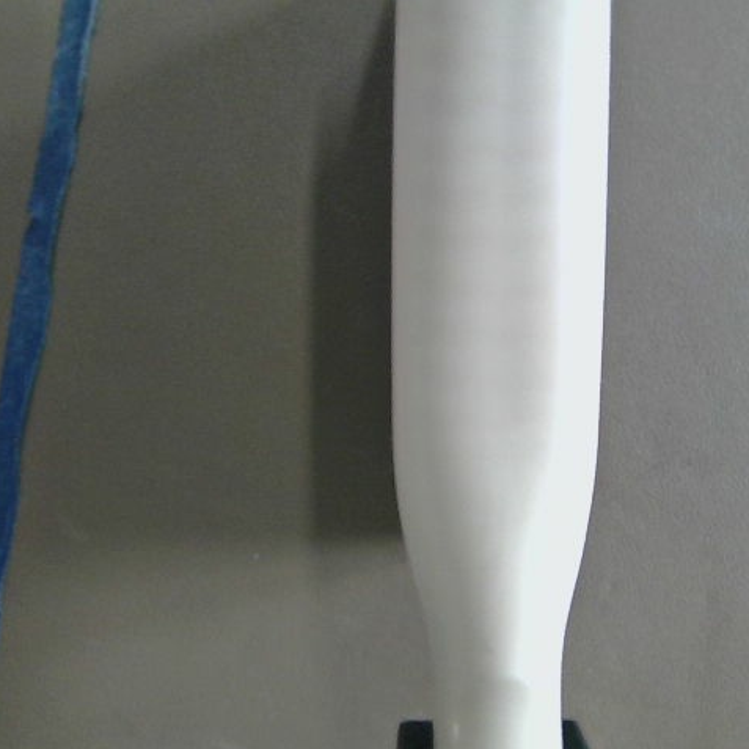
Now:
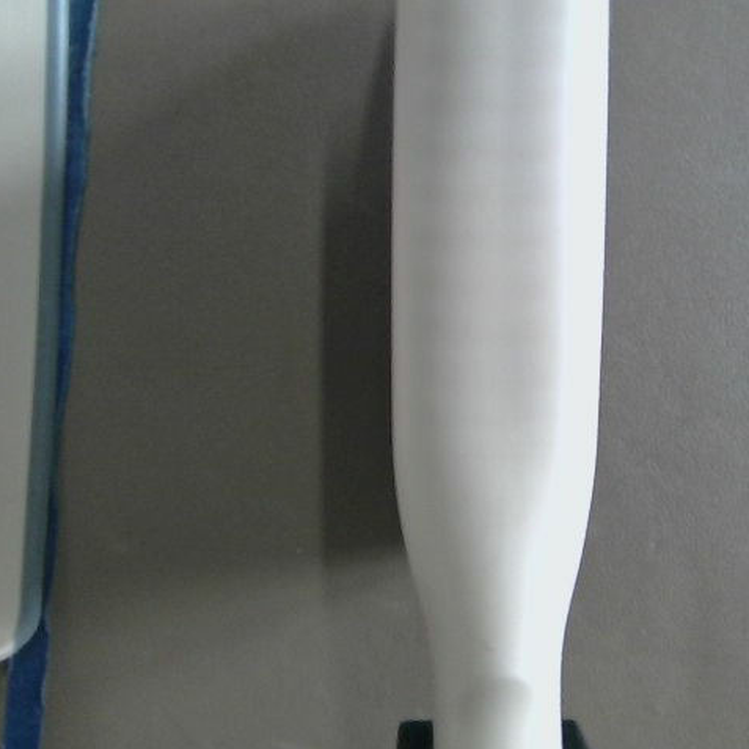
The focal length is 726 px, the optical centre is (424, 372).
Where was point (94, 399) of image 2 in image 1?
[65, 384]
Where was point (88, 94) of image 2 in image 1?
[85, 73]
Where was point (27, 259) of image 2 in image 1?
[8, 236]
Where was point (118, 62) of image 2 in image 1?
[118, 42]
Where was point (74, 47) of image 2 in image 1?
[74, 23]
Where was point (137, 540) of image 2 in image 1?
[95, 529]
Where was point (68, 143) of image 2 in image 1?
[60, 121]
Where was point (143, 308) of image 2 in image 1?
[122, 297]
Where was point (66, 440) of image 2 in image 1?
[33, 422]
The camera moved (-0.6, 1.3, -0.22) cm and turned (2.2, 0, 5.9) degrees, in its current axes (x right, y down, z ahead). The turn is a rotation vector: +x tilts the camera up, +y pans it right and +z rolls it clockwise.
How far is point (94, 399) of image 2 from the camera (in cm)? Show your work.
Same point in image 1: (65, 384)
Lens distortion: small
Corrected for the turn = (65, 384) rotated by (-2.2, 0, -5.9) degrees = (69, 449)
Shift in y = 449 - 399 = 50 px
Pixels from centre = 449 - 372 = 77 px
Depth = (focal length * move down - pixels from centre * move ahead) / shift = (726 * 1.3 - 77 * (-0.22)) / 50 = (943.8 - (-16.94)) / 50 = 960.74 / 50 = 19.2 cm
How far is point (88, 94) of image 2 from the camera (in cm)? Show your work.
Same point in image 1: (85, 73)
Lens distortion: small
Corrected for the turn = (85, 73) rotated by (-2.2, 0, -5.9) degrees = (63, 141)
Shift in y = 141 - 94 = 47 px
Pixels from centre = 141 - 372 = -231 px
Depth = (focal length * move down - pixels from centre * move ahead) / shift = (726 * 1.3 - (-231) * (-0.22)) / 47 = (943.8 - 50.82) / 47 = 892.98 / 47 = 19.0 cm
